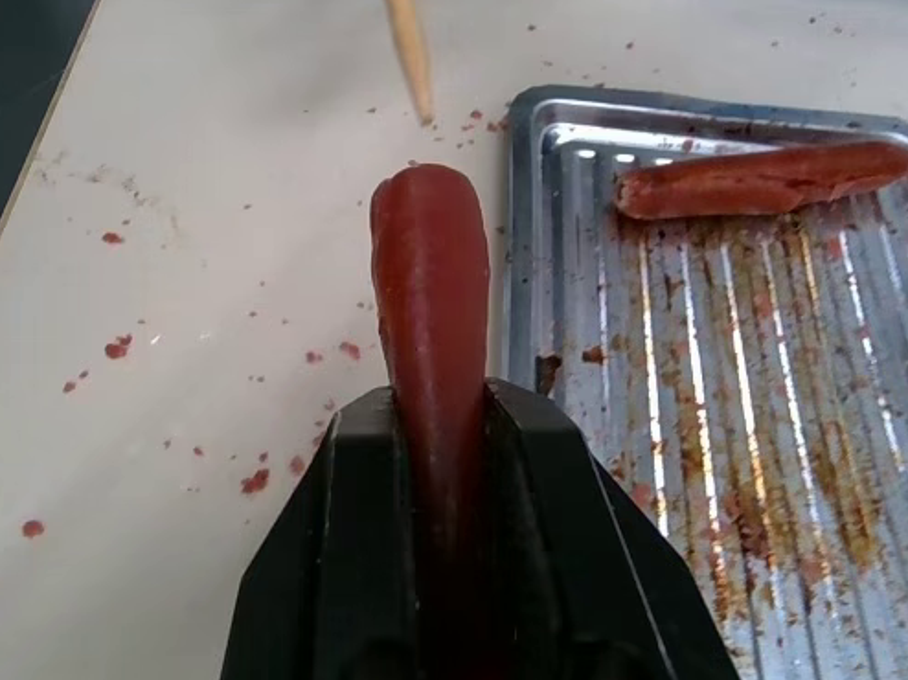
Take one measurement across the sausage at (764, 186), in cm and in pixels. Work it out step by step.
Actual size ≈ 1.7 cm
Edge pixels: (761, 153), (768, 213)
Size in pixels = √((768 − 761)² + (213 − 153)²) = 60 px
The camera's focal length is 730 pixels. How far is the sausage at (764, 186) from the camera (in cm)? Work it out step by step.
Depth = focal length × actual size ÷ size in pixels = 730 × 1.7 ÷ 60 = 20.7 cm
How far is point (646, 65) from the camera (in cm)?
25.7
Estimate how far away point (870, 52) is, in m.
0.271
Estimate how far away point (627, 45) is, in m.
0.261
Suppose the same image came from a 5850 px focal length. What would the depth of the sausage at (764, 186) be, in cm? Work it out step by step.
Depth = focal length × actual size ÷ size in pixels = 5850 × 1.7 ÷ 60 = 165.8 cm
